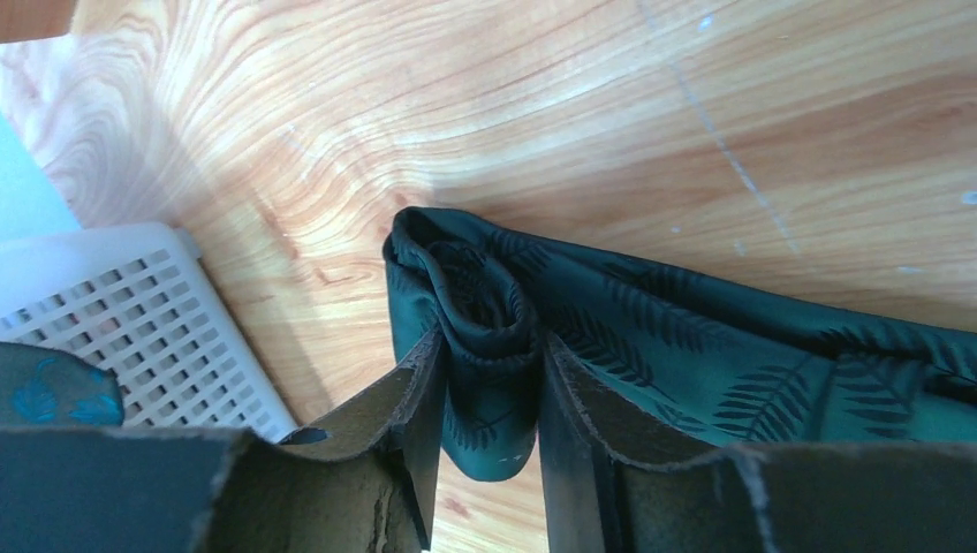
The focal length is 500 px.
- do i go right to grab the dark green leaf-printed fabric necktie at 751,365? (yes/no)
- yes
